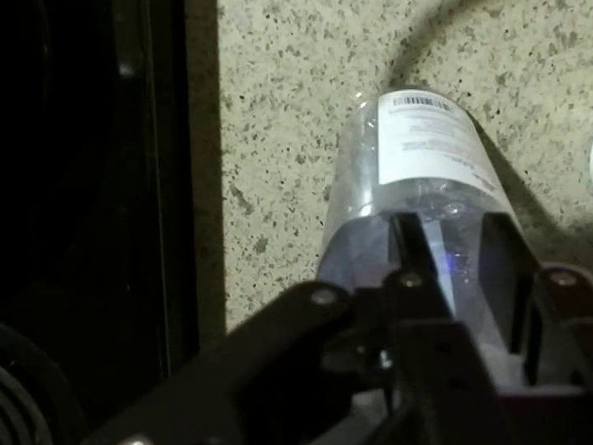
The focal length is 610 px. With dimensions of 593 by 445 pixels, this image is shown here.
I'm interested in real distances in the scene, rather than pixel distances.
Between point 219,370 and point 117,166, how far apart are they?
0.237 meters

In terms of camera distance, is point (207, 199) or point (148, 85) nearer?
point (148, 85)

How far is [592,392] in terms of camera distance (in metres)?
0.092

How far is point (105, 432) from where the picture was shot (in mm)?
90

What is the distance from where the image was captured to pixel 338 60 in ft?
1.150

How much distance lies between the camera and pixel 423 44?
0.345 meters

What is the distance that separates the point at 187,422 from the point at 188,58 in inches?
11.66

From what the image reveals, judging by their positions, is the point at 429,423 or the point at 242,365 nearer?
the point at 429,423

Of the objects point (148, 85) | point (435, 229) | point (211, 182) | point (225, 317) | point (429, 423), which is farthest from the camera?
point (225, 317)

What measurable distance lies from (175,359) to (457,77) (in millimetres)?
232

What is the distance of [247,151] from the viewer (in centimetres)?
37.0

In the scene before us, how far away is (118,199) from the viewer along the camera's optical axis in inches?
12.75

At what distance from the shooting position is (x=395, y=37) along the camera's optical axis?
345 mm

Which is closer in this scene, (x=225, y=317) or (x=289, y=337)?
(x=289, y=337)

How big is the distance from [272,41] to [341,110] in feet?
0.184

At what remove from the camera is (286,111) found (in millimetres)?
361

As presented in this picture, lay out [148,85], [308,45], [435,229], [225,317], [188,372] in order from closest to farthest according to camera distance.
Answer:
[188,372]
[435,229]
[148,85]
[308,45]
[225,317]

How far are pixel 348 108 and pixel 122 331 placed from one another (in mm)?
179

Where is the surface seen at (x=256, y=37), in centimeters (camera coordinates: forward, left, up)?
(35.0, 2.3, 10.6)

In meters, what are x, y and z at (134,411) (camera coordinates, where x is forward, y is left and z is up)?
(0.093, 0.024, -0.028)

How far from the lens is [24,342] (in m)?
0.351

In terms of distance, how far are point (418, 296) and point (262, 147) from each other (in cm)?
25.8

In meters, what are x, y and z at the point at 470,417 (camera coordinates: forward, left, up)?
(0.080, -0.023, -0.026)
